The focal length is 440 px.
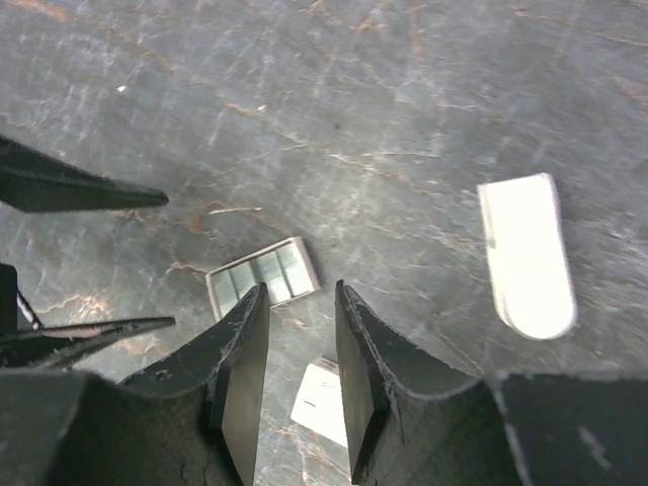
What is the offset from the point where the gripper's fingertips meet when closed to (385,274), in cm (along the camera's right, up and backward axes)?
(3.8, 0.2, -6.8)

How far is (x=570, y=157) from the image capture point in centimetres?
19.2

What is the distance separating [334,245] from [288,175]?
46 millimetres

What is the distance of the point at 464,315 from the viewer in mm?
204

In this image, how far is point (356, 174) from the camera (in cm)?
22.3

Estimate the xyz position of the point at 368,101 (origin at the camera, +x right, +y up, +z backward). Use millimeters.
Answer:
(22, 72, -223)

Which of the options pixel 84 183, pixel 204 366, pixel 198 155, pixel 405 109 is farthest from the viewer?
pixel 198 155

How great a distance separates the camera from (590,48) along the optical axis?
0.191m

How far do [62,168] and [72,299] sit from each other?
0.426ft

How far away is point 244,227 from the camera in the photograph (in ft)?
0.799

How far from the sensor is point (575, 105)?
0.192 meters

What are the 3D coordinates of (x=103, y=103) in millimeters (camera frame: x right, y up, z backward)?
(-145, 92, -281)

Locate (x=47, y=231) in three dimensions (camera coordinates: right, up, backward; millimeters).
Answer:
(-193, 8, -295)

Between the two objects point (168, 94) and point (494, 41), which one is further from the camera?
point (168, 94)

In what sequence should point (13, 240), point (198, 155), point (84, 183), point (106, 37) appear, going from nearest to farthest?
point (84, 183), point (198, 155), point (106, 37), point (13, 240)

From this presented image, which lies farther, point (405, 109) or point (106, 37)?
point (106, 37)

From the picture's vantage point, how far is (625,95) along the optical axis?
0.186 m

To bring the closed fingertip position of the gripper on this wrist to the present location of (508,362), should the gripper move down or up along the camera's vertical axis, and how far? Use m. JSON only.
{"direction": "down", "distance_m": 0.036}

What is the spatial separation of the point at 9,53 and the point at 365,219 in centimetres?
30.1

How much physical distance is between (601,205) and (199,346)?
6.96 inches

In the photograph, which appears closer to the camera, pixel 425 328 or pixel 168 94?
pixel 425 328

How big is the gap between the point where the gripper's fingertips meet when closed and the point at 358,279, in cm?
7.6

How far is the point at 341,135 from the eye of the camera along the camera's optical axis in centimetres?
22.7

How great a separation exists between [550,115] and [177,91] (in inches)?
7.99

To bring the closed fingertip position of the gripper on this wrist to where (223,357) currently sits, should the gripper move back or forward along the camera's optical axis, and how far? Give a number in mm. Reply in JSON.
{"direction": "back", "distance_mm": 65}

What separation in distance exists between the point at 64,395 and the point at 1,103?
37.9 centimetres

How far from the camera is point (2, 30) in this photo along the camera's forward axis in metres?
0.318
